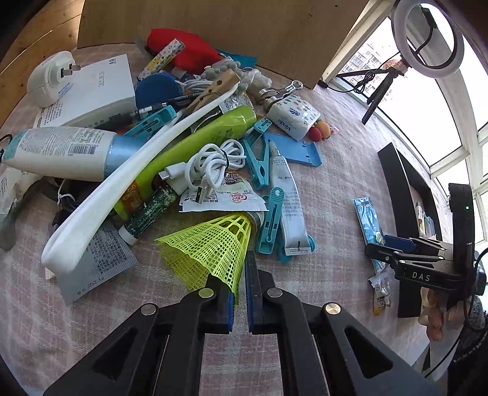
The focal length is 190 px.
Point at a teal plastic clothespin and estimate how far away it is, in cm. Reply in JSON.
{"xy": [265, 245], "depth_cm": 14.7}
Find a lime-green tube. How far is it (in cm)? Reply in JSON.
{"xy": [236, 121], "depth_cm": 15.2}
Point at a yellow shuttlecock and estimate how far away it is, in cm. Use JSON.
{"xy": [214, 246], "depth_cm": 10.3}
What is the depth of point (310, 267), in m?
0.165
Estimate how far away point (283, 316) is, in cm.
6.2
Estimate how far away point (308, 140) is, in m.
0.232
